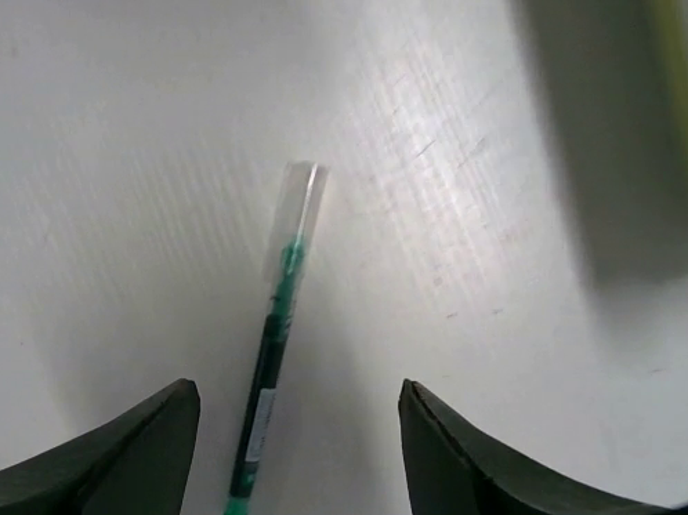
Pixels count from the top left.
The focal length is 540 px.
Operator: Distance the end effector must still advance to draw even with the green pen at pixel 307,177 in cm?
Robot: The green pen at pixel 307,177: 8.9 cm.
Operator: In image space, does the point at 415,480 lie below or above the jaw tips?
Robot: The point at 415,480 appears below the jaw tips in the camera image.
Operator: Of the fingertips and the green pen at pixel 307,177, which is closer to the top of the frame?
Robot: The green pen at pixel 307,177 is nearer the top of the frame than the fingertips.
